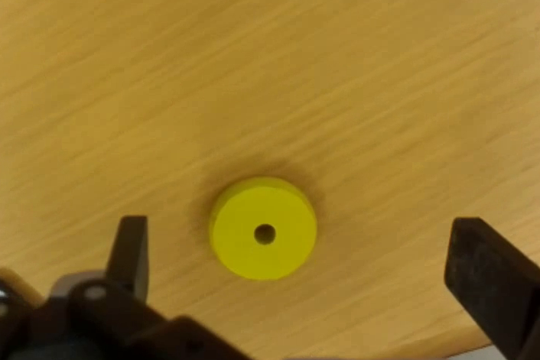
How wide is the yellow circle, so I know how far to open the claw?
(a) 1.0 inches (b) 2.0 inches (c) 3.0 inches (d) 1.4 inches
d
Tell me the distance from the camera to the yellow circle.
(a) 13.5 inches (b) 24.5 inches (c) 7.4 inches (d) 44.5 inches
c
